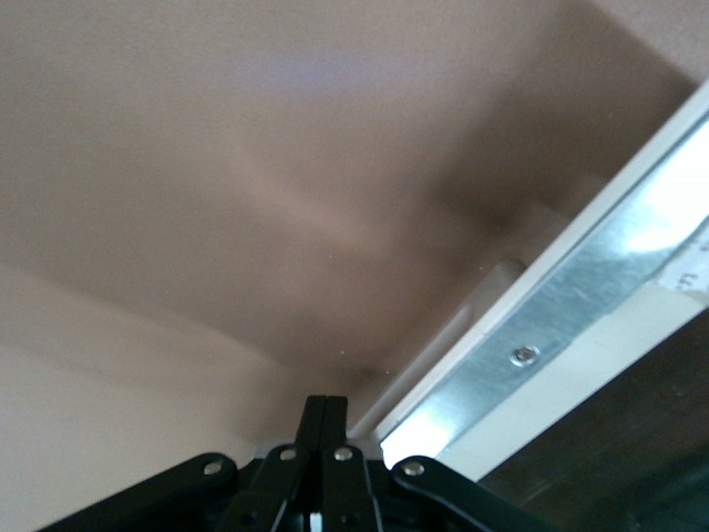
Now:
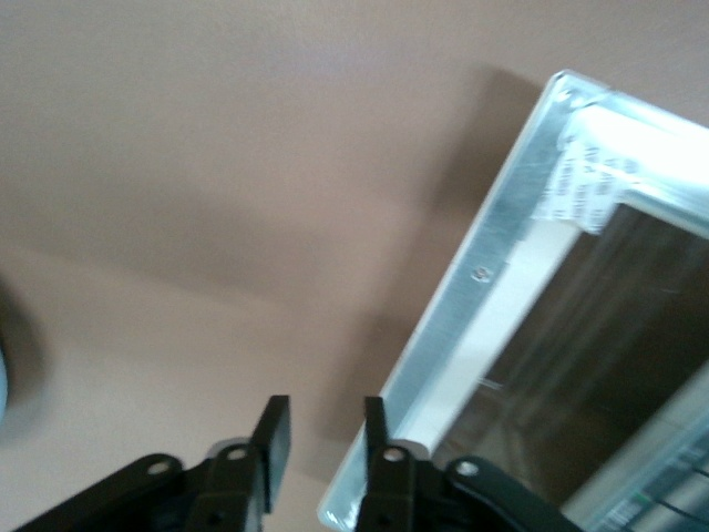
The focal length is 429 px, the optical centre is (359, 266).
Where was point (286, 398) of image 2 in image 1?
on the gripper
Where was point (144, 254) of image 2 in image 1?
[11, 202]
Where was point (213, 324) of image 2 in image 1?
[113, 313]
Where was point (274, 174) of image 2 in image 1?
[217, 113]
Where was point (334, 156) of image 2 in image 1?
[313, 101]
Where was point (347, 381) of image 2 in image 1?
[290, 408]
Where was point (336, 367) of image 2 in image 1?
[277, 389]
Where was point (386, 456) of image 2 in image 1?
on the gripper
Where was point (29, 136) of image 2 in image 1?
out of view
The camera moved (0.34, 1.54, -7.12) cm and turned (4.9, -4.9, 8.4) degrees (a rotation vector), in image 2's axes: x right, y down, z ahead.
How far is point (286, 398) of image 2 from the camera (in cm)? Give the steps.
Same point in image 1: it moves with the camera, so can't triangulate
Depth ~ 14.5 cm
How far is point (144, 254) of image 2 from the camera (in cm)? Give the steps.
Same point in image 1: (11, 202)
Lens distortion: small
Corrected for the turn = (11, 202) rotated by (-4.9, 4.9, -8.4) degrees = (67, 287)
Parallax in x = 67 - 144 = -77 px
Pixels from centre = 67 - 359 = -292 px
Depth = (focal length * move right - pixels from centre * move ahead) / parallax = (429 * 0.34 - (-292) * (-7.12)) / (-77) = (145.86 - 2079.04) / (-77) = -1933.18 / (-77) = 25.1 cm
